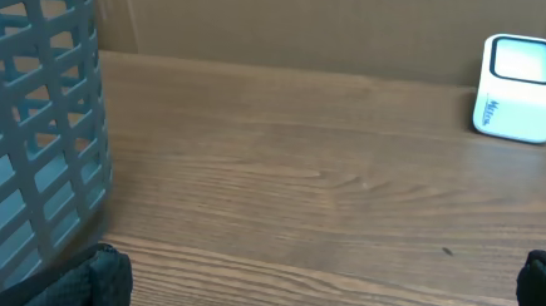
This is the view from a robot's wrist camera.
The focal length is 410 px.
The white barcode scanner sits 42cm from the gripper's fingertips.
